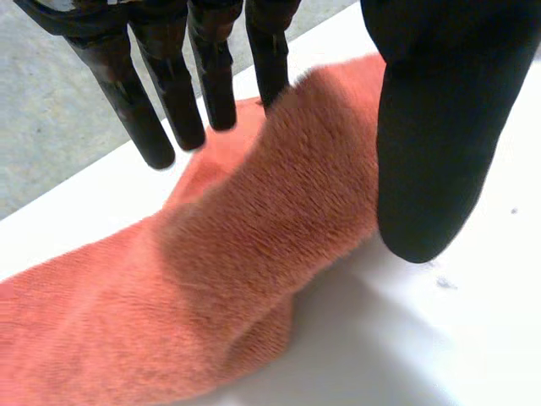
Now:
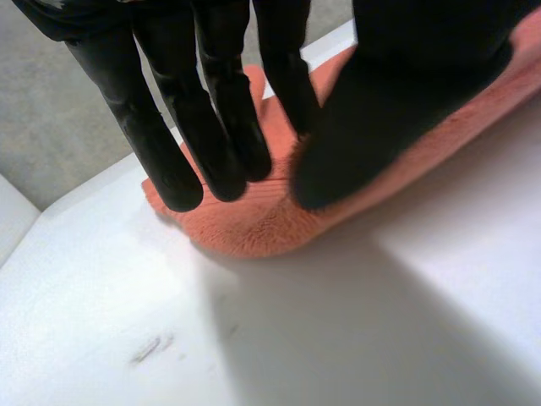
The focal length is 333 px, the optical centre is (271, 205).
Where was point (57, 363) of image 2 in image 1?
out of view
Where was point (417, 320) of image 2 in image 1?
out of view
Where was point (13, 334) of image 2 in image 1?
out of view
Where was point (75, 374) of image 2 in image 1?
out of view
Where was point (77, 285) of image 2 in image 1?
out of view
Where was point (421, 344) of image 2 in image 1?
out of view
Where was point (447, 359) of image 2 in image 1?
out of view
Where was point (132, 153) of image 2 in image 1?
[7, 217]
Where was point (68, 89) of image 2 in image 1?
out of view
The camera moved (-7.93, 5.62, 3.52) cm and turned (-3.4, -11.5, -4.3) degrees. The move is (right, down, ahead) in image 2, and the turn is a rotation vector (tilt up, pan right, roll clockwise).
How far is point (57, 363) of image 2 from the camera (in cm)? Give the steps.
In image 1: out of view, so can't triangulate
Estimated depth ≈ 21.5 cm
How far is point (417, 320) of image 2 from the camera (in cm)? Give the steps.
In image 1: out of view, so can't triangulate
Estimated depth ≈ 12.9 cm
